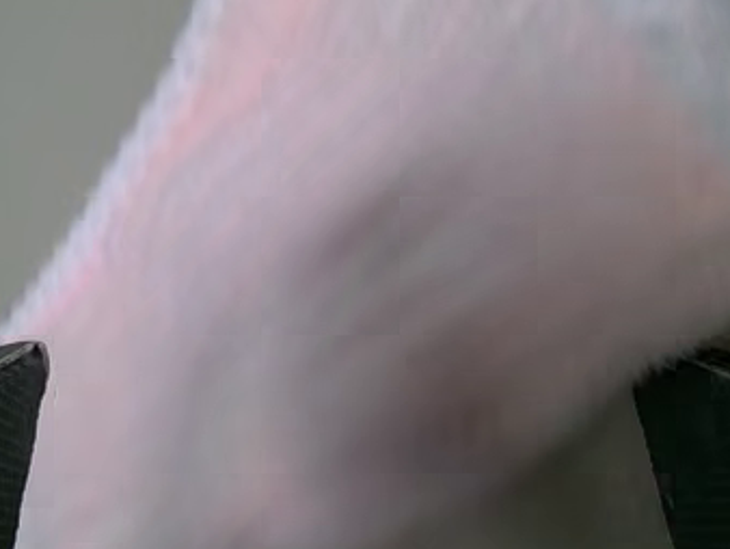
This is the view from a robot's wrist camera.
<question>Looking at this photo, what's the depth of the towel seen at (437, 279)? Measure in millimeters.</question>
<answer>99 millimetres</answer>
<question>How far off is pixel (275, 11) from whoever took this picture? Measure in millimeters.</question>
<answer>147 millimetres</answer>
<question>Is the gap between the camera and pixel (22, 459) smaller than 220 millimetres? Yes or no?</question>
<answer>yes</answer>
